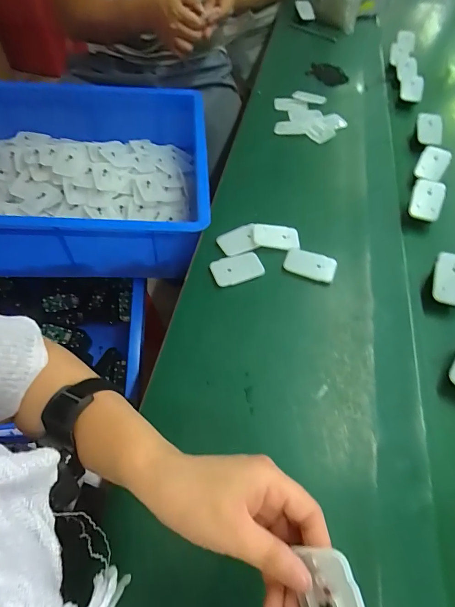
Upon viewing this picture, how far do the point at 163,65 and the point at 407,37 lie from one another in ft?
1.787

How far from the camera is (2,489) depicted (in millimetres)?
183

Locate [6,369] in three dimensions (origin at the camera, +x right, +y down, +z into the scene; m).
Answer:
(-0.170, 0.051, 0.263)

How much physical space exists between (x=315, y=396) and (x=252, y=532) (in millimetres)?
188

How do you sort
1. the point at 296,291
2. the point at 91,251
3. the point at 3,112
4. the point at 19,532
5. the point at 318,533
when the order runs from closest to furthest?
1. the point at 19,532
2. the point at 318,533
3. the point at 296,291
4. the point at 91,251
5. the point at 3,112

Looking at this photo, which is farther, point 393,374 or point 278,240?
point 278,240

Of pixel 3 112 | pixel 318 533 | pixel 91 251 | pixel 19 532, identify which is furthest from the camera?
pixel 3 112

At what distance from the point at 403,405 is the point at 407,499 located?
0.088m

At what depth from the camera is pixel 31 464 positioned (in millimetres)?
194

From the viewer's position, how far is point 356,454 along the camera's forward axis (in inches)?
13.38

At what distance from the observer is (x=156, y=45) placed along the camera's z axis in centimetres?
74.9

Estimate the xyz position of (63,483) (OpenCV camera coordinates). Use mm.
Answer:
(-121, 133, 253)

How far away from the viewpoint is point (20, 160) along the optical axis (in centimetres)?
63.4

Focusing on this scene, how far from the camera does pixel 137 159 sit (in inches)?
26.51

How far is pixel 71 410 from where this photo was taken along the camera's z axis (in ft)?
0.887

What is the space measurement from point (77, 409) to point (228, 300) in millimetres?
226

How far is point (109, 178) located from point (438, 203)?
55.2 cm

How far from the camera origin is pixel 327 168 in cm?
64.0

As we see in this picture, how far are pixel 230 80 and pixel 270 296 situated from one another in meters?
0.658

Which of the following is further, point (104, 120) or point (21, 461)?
point (104, 120)

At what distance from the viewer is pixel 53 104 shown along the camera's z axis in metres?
0.690

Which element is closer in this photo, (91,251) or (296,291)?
(296,291)

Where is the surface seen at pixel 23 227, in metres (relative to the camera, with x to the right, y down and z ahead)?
(-0.302, -0.112, 0.505)
